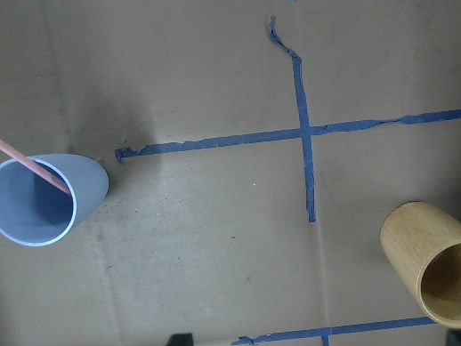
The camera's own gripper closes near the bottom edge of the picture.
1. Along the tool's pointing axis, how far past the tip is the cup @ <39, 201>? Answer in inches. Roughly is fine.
10 inches
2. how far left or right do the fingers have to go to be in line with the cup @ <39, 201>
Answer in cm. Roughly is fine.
Left 26 centimeters
